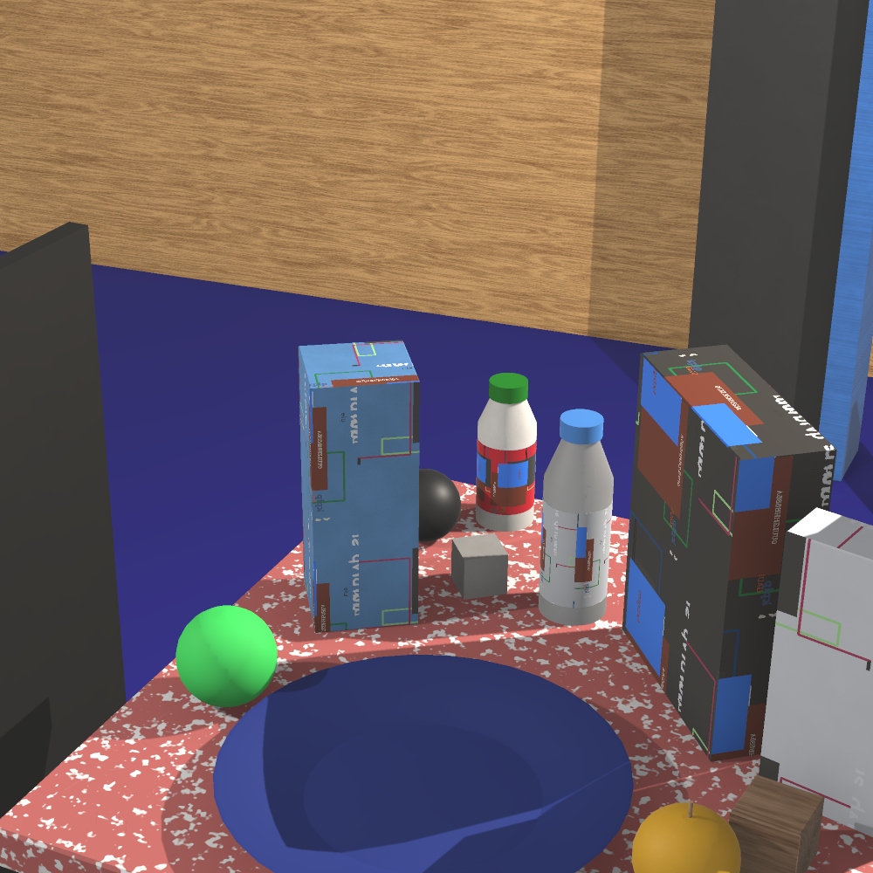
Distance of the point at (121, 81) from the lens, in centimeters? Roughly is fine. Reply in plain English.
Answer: About 386 cm from the camera.
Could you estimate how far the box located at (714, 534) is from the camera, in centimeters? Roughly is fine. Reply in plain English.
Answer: Around 107 cm.
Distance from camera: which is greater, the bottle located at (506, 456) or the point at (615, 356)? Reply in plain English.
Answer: The point at (615, 356) is the more distant one.
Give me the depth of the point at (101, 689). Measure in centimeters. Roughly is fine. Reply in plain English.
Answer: Roughly 171 cm from the viewpoint.
